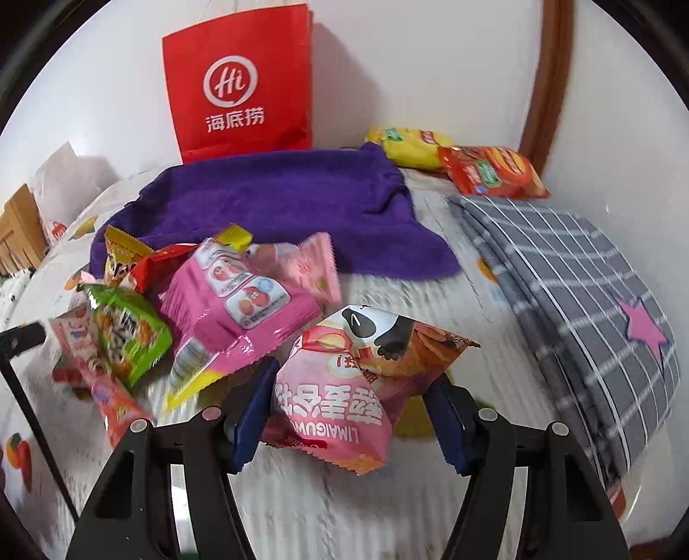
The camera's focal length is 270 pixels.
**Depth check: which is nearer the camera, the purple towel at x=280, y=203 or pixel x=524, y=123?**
purple towel at x=280, y=203

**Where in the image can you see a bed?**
Not visible

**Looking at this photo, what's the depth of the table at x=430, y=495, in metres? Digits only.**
0.106

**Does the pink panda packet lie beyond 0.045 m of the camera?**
Yes

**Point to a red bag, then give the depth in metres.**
x=240, y=81, 0.264 m

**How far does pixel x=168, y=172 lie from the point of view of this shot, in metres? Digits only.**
0.309

